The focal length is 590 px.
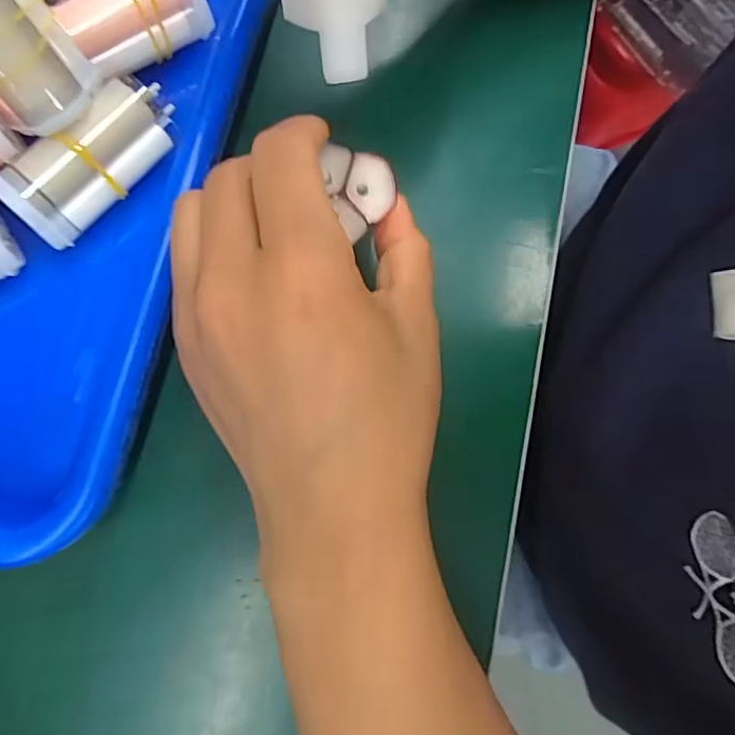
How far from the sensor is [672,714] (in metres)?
0.229

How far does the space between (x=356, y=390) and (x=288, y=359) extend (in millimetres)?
19

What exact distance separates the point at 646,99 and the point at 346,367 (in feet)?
2.017

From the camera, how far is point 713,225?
0.725ft

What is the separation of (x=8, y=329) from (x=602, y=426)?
238 millimetres

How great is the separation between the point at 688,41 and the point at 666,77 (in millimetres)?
36

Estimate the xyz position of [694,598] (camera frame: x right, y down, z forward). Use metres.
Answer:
(0.101, 0.068, 0.211)

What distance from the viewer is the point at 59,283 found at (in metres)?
0.227

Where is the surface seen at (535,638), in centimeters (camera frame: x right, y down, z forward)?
(10.0, 16.0, 41.3)

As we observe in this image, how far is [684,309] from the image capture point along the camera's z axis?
0.227 m

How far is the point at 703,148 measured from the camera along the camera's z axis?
9.04 inches

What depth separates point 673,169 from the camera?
0.786ft

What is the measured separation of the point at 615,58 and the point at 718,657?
58.9 centimetres

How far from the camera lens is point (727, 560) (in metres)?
0.199

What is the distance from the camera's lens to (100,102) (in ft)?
0.626

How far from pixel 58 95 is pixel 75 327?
89 mm

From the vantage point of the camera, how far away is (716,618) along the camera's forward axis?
0.205m

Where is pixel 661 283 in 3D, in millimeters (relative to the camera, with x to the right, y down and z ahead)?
(111, -35, 234)
